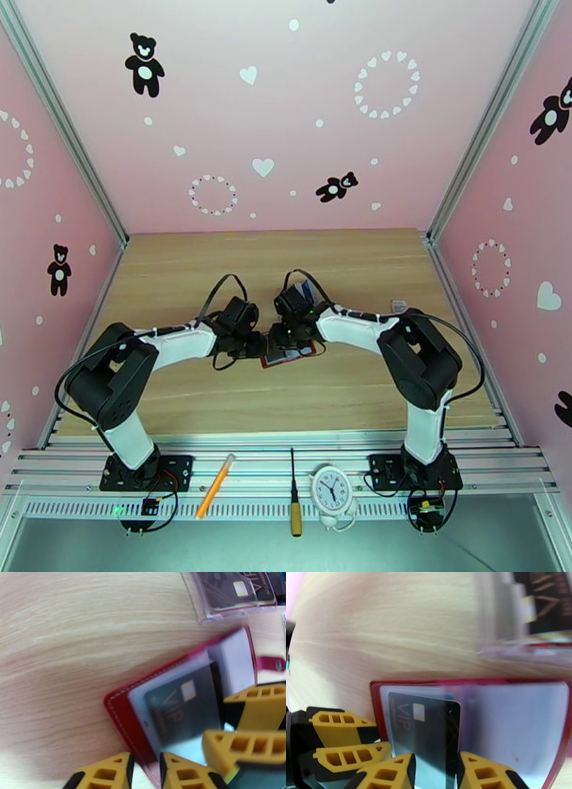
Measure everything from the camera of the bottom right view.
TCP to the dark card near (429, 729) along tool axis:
1.3cm
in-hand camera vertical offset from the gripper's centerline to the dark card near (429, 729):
up 1.5cm
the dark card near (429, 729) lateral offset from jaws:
left 0.5cm
